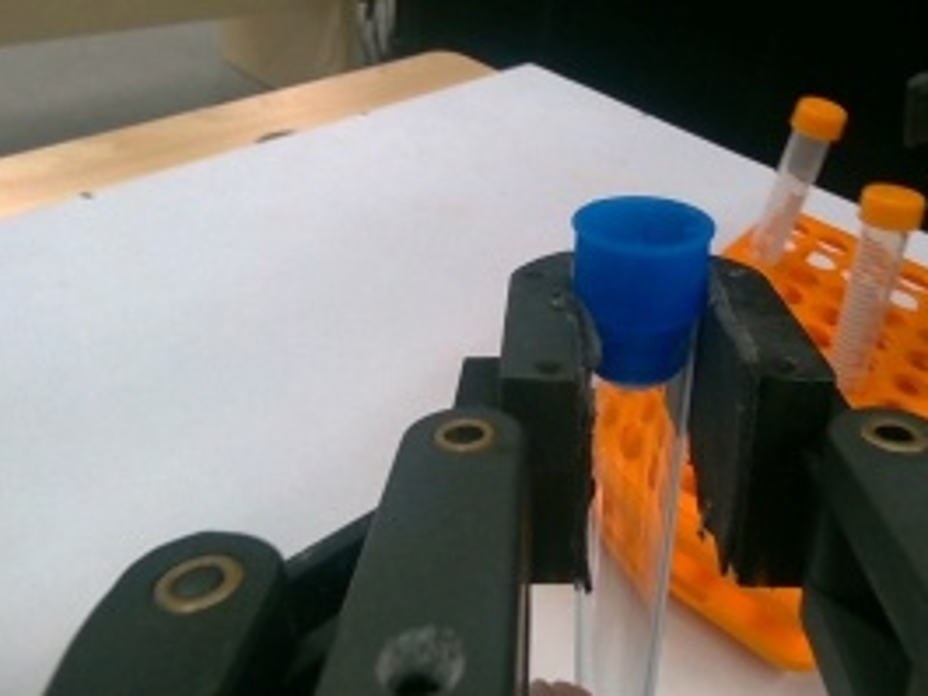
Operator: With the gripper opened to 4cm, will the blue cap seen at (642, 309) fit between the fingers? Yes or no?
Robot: yes
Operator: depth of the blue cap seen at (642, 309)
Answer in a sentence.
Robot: The distance between the lens and the blue cap seen at (642, 309) is 9.4cm.
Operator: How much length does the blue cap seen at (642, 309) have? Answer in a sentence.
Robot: The span of the blue cap seen at (642, 309) along its longest direction is 2.5cm.
